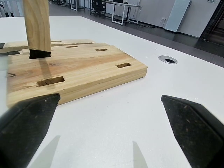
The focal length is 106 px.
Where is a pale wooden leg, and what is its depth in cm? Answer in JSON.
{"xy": [36, 28], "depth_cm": 15.3}
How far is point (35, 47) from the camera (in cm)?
16.5
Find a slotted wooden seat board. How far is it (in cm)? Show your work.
Position in the image: (87, 66)
Endpoints: (8, 74), (146, 70)
Size in the image = sqrt((146 - 8)^2 + (74 - 70)^2) = 138 px
Real size: about 22.3 cm
Distance = focal length * real size / size in the image = 106 * 22.3 / 138 = 17.1 cm
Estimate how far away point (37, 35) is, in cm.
15.8
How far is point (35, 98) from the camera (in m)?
0.073
